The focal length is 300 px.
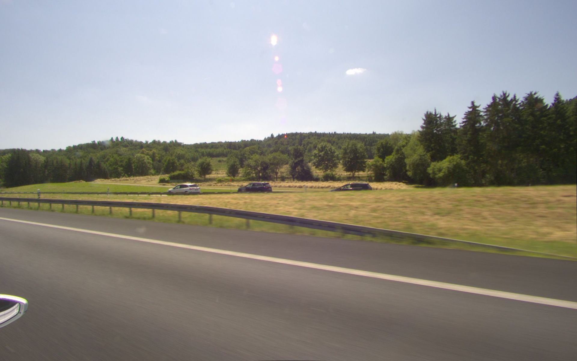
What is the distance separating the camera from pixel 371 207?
1364 cm

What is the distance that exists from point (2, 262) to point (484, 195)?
52.8 ft

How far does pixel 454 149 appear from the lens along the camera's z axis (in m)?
68.0

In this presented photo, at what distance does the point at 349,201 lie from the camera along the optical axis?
592 inches

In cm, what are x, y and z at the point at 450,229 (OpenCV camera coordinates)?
(588, 150, 1071)

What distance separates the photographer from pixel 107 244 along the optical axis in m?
7.75

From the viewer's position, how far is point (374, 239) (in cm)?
877

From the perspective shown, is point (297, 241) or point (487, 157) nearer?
point (297, 241)

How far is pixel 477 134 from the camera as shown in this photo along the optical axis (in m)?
52.4

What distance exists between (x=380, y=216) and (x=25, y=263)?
11.4m

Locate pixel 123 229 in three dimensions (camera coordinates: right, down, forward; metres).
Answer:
(-6.02, 1.50, 10.73)

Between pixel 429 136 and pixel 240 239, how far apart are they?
224 ft

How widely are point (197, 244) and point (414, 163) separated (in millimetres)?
64738

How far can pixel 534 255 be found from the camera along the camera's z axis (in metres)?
6.80

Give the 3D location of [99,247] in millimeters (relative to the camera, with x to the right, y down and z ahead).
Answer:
(-4809, 1497, 7493)

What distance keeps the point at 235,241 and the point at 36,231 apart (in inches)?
300

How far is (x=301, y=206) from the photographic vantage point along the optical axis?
15294 millimetres

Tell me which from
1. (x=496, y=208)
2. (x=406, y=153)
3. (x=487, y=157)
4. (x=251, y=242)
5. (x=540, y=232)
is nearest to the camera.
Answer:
(x=251, y=242)

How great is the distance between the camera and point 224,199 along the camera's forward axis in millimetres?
18972

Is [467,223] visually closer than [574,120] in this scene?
Yes

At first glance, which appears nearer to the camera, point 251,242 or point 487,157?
point 251,242

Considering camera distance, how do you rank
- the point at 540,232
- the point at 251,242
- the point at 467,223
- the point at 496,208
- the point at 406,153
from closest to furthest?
1. the point at 251,242
2. the point at 540,232
3. the point at 467,223
4. the point at 496,208
5. the point at 406,153

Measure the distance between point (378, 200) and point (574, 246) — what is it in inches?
288
